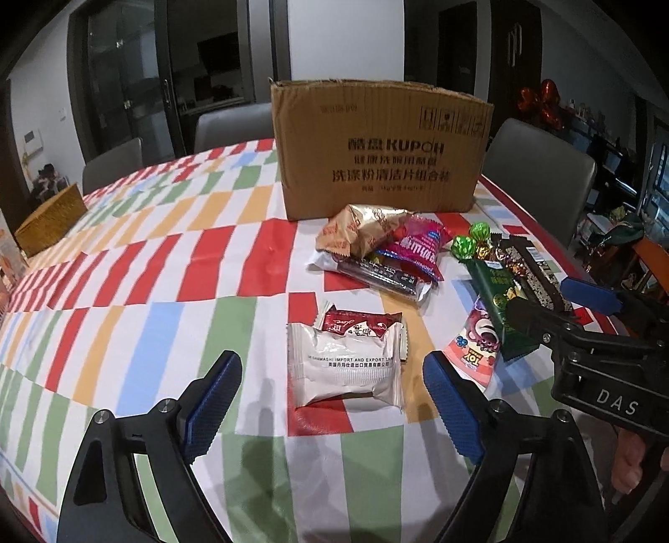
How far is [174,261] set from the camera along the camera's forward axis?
0.242 meters

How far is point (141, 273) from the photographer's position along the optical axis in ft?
0.757

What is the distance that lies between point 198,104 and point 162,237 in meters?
3.794

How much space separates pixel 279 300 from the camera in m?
0.199

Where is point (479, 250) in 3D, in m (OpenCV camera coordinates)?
(0.151, -0.034, 0.230)

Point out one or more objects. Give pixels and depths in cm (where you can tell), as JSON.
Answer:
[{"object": "dark chocolate bar", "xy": [533, 272], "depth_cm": 19.3}, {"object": "red packet", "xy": [362, 324], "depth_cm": 15.9}, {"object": "green cracker pack", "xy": [500, 301], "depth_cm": 16.1}, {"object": "woven basket", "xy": [50, 222]}, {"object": "white pastry packet", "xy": [347, 368], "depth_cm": 12.7}, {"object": "cardboard box", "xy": [379, 148], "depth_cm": 22.4}]

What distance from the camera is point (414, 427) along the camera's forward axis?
12.7cm

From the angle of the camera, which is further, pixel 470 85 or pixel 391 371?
pixel 470 85

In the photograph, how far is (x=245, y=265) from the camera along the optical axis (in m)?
0.231

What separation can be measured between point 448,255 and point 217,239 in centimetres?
24.5

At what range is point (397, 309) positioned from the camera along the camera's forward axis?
19.1 centimetres

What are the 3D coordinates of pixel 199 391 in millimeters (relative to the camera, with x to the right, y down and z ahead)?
(-47, 38, 77)

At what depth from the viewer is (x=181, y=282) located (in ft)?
0.716

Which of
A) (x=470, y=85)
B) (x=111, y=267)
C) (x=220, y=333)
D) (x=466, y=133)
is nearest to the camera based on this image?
(x=220, y=333)

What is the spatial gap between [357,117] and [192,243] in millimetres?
221

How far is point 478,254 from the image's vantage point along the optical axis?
0.228 meters

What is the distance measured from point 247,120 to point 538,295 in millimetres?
827

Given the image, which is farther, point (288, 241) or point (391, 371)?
point (288, 241)
